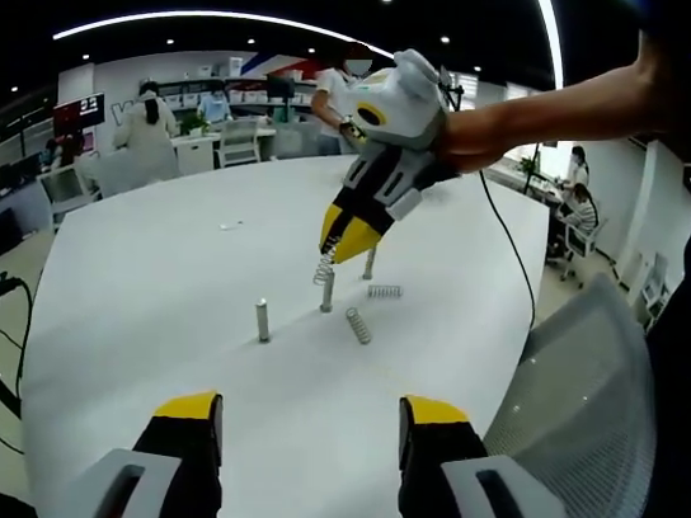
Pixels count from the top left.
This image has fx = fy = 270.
Q: Point (337, 240) is less than 19 cm from camera, true? Yes or no?
A: no
Q: the depth at the spring at (323, 265), in centimetres?
A: Depth: 25.7 cm.
Q: From this vantage point, how far off is point (539, 188), in centimetres?
A: 251.3 cm, roughly.
Q: Quick one: depth of point (367, 172), in centimetres?
A: 25.1 cm or so.
Q: Distance of point (330, 141) from the lens, in centimetres?
A: I'd say 161.6 cm.
Q: From this vantage point, how far off is point (231, 419), in centimetres?
A: Point (231, 419) sits about 20.0 cm away.
